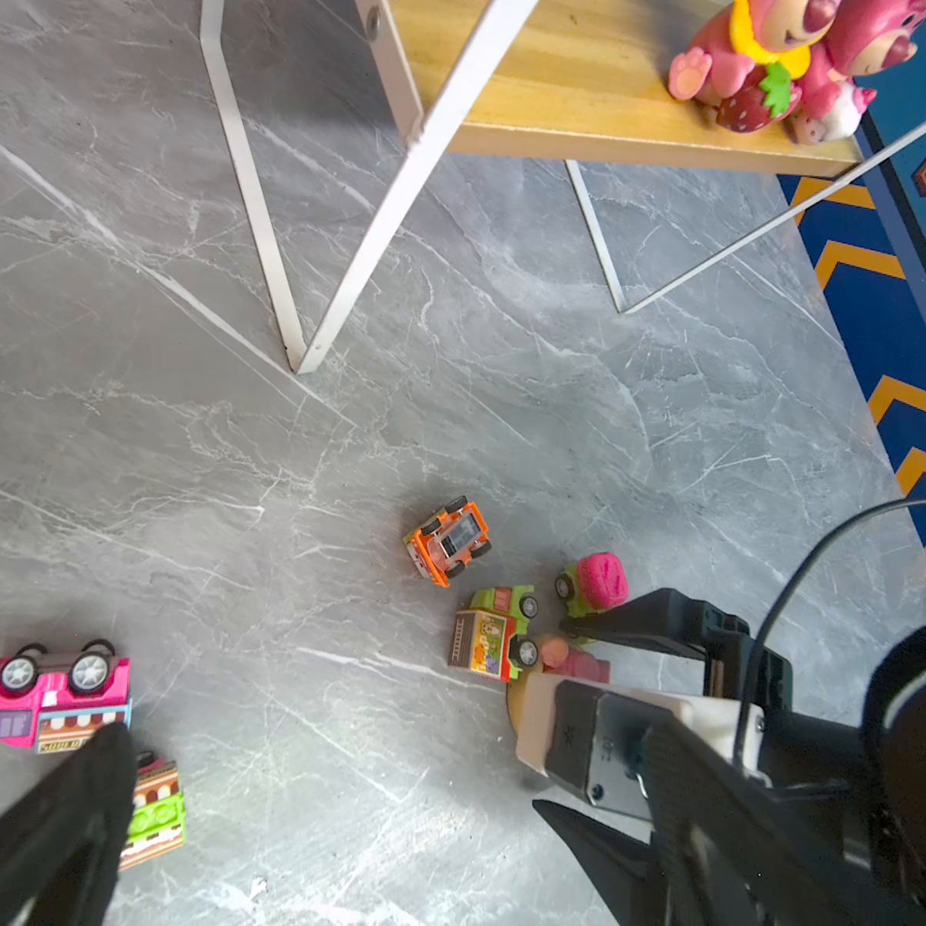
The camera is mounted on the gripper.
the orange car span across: 0.032 m.
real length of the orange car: 0.045 m.
